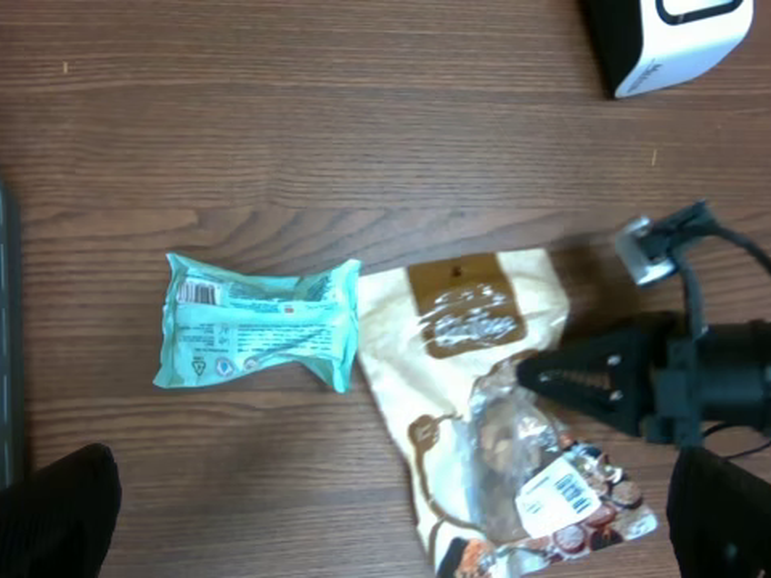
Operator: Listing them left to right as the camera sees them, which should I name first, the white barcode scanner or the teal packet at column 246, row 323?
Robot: the teal packet
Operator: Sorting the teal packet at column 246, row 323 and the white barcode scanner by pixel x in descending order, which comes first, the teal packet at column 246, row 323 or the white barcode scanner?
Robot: the white barcode scanner
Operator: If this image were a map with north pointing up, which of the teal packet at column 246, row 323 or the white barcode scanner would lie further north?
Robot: the white barcode scanner
